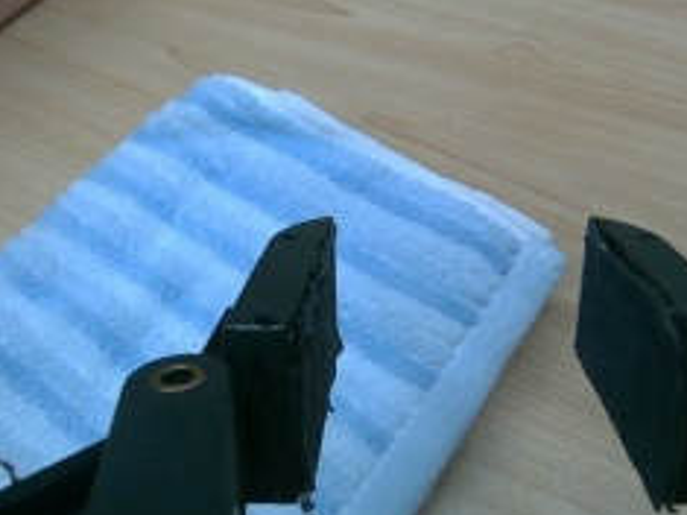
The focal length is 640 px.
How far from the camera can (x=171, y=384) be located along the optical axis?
0.072m

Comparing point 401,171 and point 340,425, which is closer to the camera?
point 340,425

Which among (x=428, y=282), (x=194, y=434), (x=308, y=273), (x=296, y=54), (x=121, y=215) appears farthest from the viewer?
(x=296, y=54)

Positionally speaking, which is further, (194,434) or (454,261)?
(454,261)

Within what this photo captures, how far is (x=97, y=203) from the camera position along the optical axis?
18.7cm

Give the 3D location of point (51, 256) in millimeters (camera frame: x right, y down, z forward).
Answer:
(-77, -1, 178)

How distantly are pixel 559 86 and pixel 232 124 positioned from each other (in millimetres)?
119

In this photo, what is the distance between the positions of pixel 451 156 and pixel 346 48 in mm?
71

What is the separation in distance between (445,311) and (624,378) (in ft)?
0.239

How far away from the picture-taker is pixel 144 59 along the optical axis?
256mm

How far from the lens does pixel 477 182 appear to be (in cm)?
20.2

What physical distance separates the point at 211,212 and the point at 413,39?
4.65 inches

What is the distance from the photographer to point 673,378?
70mm

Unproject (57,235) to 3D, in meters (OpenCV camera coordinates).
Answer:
(-0.078, -0.006, 0.182)

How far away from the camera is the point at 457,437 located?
0.140 m

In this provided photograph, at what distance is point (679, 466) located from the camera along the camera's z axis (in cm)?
7.1

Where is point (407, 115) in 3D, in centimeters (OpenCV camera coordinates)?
(2.3, -5.1, 22.4)

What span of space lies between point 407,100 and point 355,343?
108mm

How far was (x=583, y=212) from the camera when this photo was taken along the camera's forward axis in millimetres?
192

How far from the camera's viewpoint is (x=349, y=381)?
0.495ft

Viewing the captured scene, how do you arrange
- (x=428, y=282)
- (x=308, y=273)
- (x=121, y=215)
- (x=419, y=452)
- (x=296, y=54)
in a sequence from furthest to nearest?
(x=296, y=54)
(x=121, y=215)
(x=428, y=282)
(x=419, y=452)
(x=308, y=273)

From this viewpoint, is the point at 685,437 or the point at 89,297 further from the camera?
the point at 89,297

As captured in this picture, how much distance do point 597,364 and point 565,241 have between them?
0.331 ft
